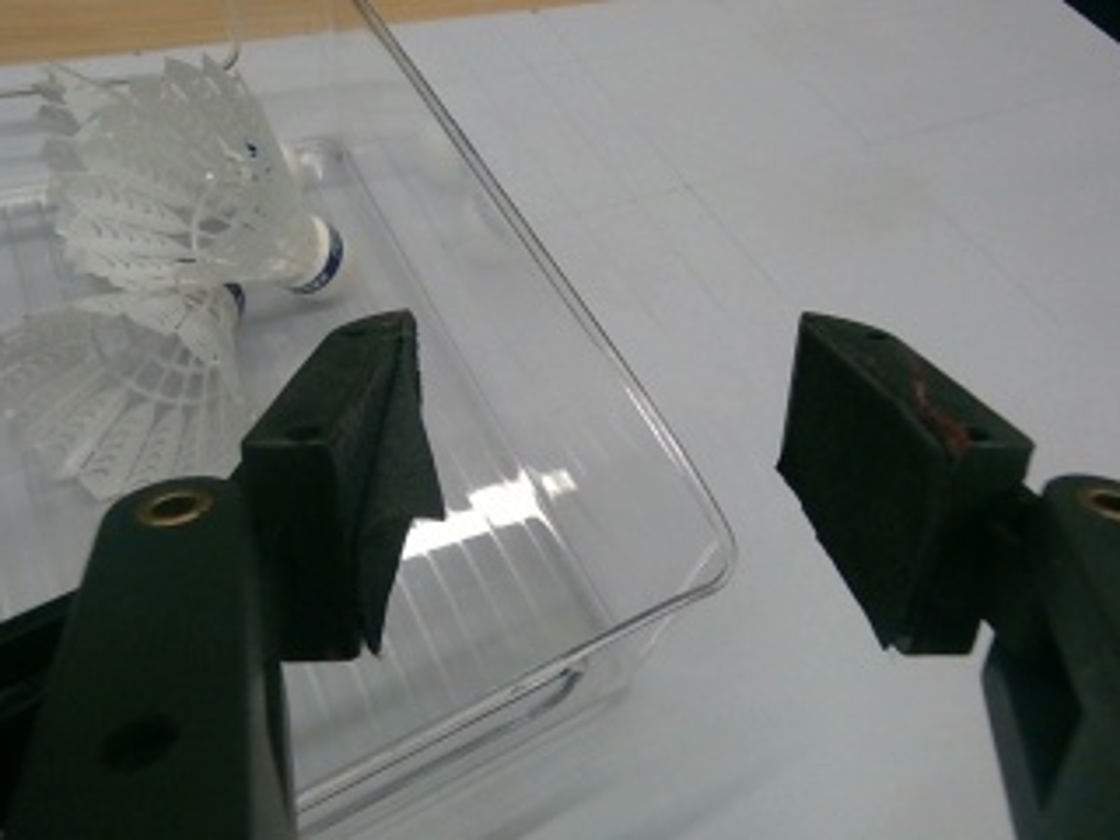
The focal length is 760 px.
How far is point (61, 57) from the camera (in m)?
0.345
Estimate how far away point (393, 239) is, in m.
0.294
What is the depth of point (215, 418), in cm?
22.4
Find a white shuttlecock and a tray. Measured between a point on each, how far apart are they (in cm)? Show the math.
White shuttlecock: at (183, 218), depth ≈ 22.8 cm
Tray: at (579, 544), depth ≈ 23.5 cm
Difference in the image plane ≈ 15.5 cm
Depth difference = 23.5 - 22.8 = 0.7 cm
Total distance = sqrt(difference in the image plane^2 + depth difference^2) = sqrt(15.5^2 + 0.7^2) = 15.5 cm
